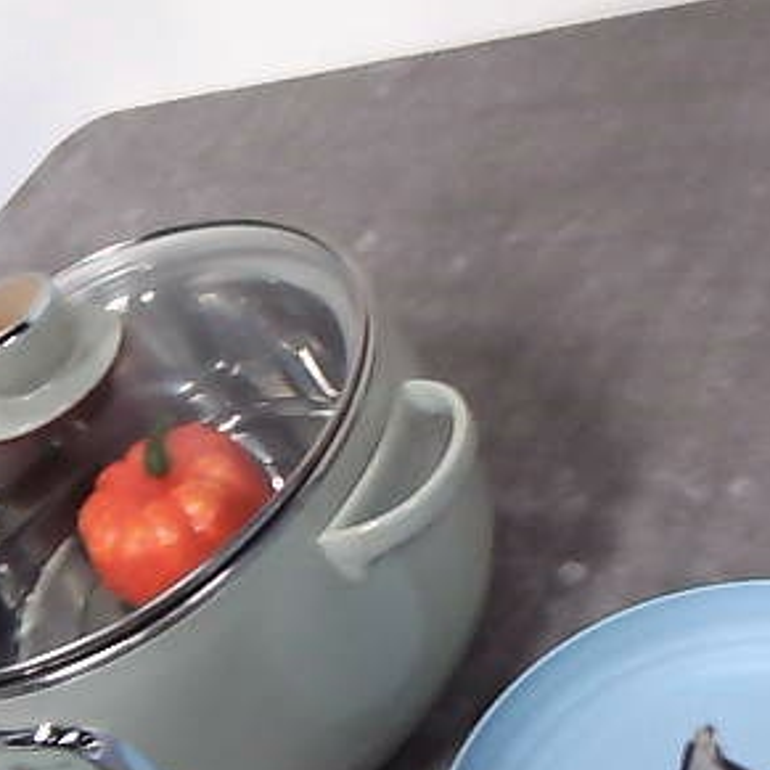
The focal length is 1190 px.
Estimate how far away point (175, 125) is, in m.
0.944
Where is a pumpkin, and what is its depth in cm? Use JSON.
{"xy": [173, 512], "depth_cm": 45.4}
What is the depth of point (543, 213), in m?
0.643
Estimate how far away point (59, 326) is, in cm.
40.9
